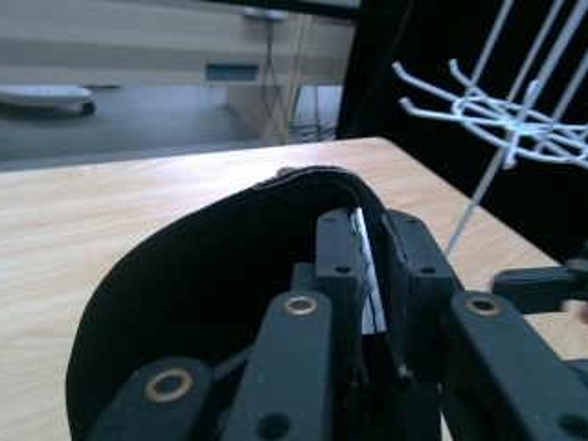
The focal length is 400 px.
viewer distance to the white inner label at (x=370, y=272):
0.091 m
point (x=373, y=346) z distance from camera:
0.083 m
viewer distance to point (x=418, y=296):
0.075 m
point (x=8, y=357) depth from viewpoint:
0.290 m
estimated depth of point (x=83, y=131):
1.615 m
depth at point (x=214, y=45):
1.404 m
